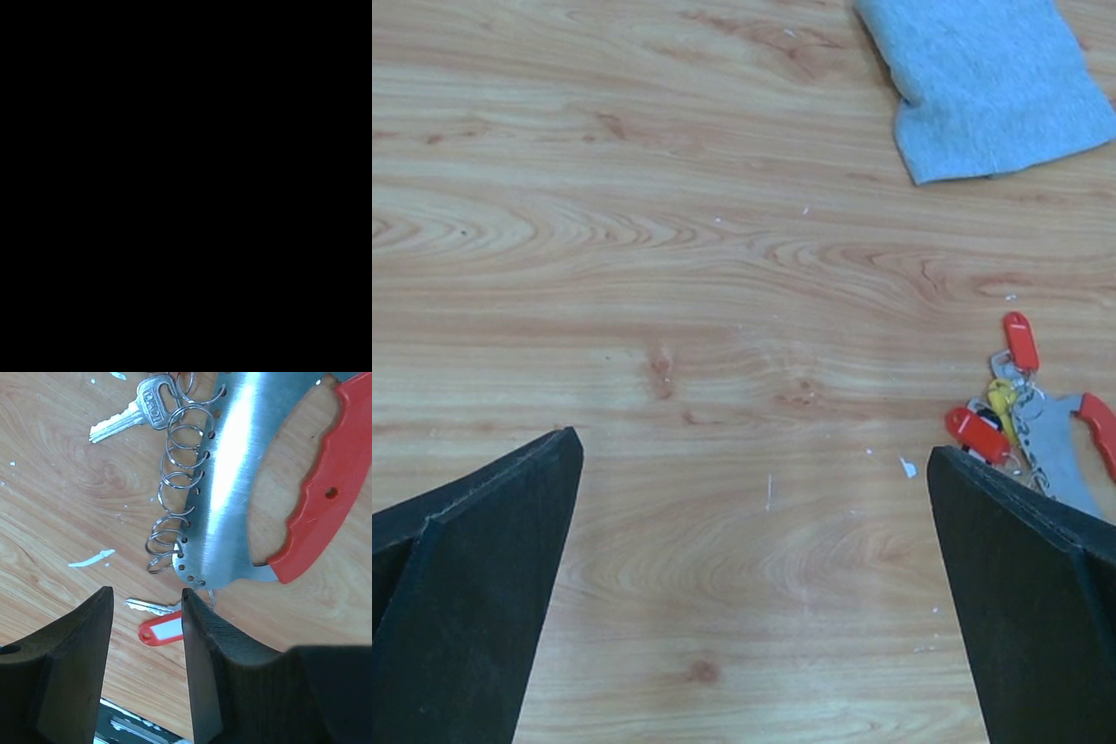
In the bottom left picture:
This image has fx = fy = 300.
### Tell me the distance from the viewpoint to the bare silver key located at [127, 418]. In centimetres, please. Round it.
16cm.

### Camera-to-red handle located at [332, 488] range, in centimetres? Round it.
17cm.

### Order the red tag located at [163, 631] and point [282, 452] by distance to the camera: which is closest?
Point [282, 452].

### Of the two, point [351, 413] and point [235, 574], which one is farther back?
Point [235, 574].

### Does point [210, 658] appear closer to the camera than point [322, 584] in this picture? True or false?
True.

